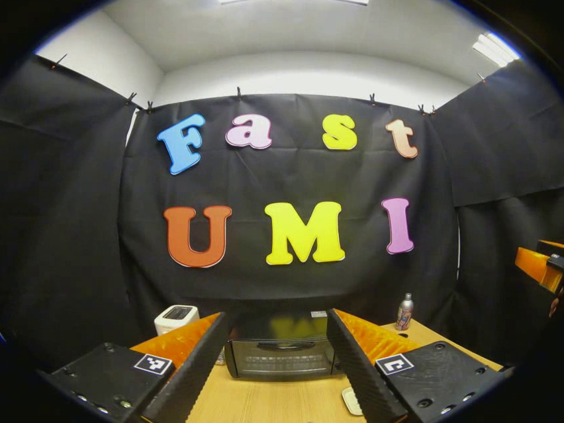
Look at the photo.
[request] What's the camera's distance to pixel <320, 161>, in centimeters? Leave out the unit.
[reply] 93.2
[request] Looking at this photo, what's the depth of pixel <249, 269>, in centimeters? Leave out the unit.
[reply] 81.0
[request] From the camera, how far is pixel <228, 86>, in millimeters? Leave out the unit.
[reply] 1156
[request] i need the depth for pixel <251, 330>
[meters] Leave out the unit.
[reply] 0.467
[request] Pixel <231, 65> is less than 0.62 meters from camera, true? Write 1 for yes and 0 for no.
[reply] 0
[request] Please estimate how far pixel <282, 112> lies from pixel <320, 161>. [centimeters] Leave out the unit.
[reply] 36.1
